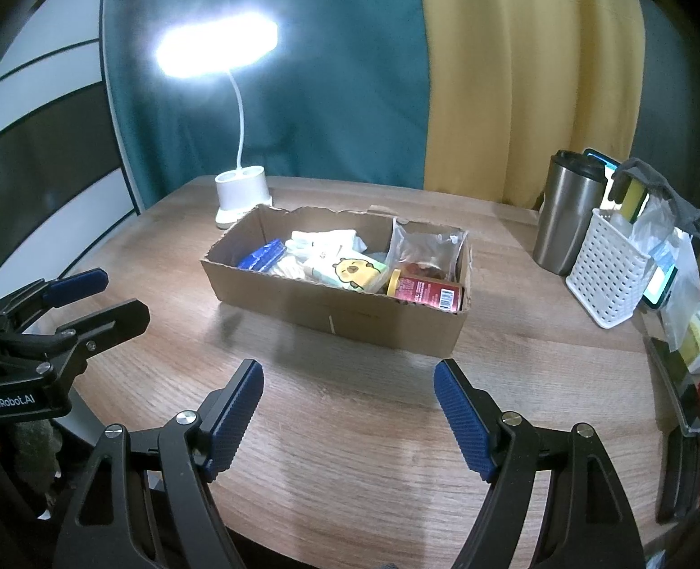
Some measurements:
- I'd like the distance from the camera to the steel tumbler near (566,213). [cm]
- 26.2 centimetres from the camera.
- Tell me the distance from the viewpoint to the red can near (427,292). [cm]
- 21.9 centimetres or so.
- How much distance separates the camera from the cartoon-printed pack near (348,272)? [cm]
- 23.3 centimetres.
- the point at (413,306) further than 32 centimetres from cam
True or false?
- False.
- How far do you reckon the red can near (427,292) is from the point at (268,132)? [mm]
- 514 millimetres
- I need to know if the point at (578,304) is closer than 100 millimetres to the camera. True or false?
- False.
